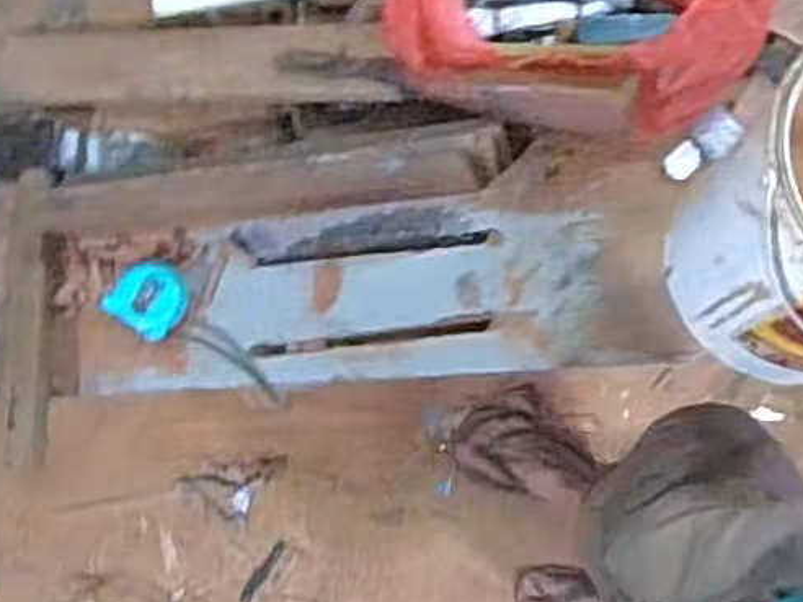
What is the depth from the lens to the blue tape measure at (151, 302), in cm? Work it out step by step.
Edges: (117, 276), (184, 322)
Actual size parallel to the image plane ~ 7.7 cm
Apparent size = sqrt((184 - 117)**2 + (322 - 276)**2) = 81 px
Focal length ~ 1010 px
Depth = focal length * actual size / apparent size = 1010 * 7.7 / 81 = 96.0 cm
